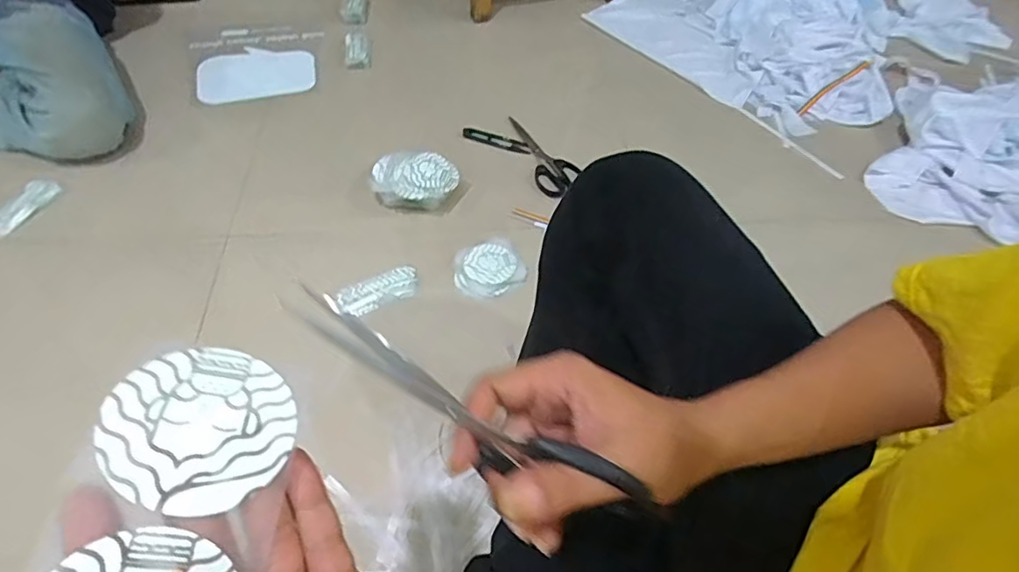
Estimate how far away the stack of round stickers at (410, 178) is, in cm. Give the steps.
Edges: (370, 181), (460, 181)
Physical span parallel to the image plane ≈ 13.4 cm
Apparent span = 460 − 370 = 90 px
Focal length ≈ 570 px
Distance from the camera = focal length × physical span ÷ apparent span = 570 × 13.4 ÷ 90 = 84.9 cm
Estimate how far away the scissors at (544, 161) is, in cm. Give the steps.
Edges: (508, 118), (579, 173)
Physical span parallel to the image plane ≈ 14.5 cm
Apparent span = √((579 − 508)² + (173 − 118)²) = 90 px
Distance from the camera = focal length × physical span ÷ apparent span = 570 × 14.5 ÷ 90 = 91.8 cm
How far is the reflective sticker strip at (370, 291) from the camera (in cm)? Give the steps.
Edges: (340, 306), (418, 277)
Physical span parallel to the image plane ≈ 11.0 cm
Apparent span = √((418 − 340)² + (306 − 277)²) = 83 px
Distance from the camera = focal length × physical span ÷ apparent span = 570 × 11.0 ÷ 83 = 75.5 cm
